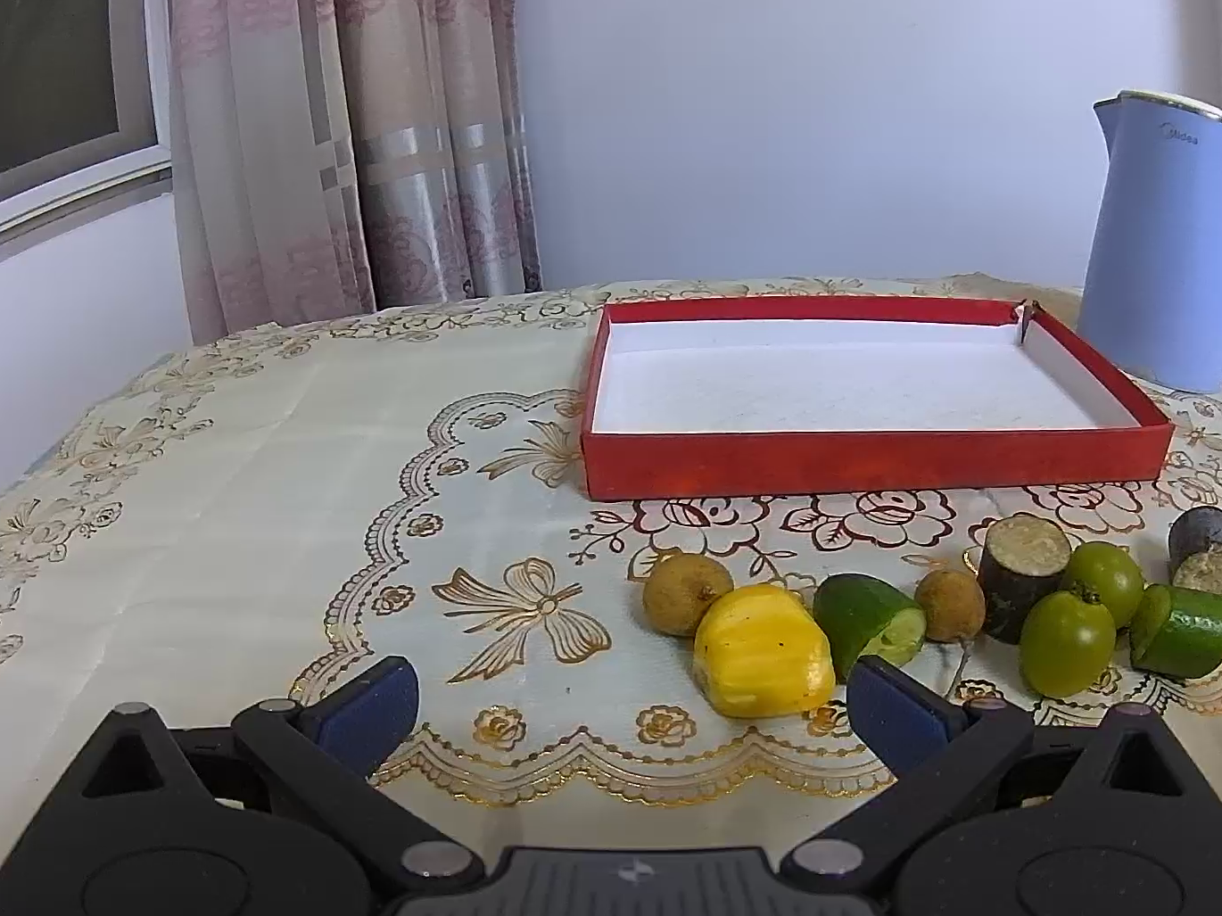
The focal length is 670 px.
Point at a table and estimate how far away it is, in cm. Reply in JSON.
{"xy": [194, 462], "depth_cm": 37.0}
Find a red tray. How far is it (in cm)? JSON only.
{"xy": [871, 466], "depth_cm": 28.4}
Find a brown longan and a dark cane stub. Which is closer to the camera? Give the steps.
Brown longan: at (686, 591), depth ≈ 21.9 cm
Dark cane stub: at (1022, 573), depth ≈ 19.8 cm
Comparison: 19.8 < 21.9
Closer to the camera: dark cane stub
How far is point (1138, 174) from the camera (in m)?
0.351
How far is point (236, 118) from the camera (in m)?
0.614
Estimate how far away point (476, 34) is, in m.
0.879
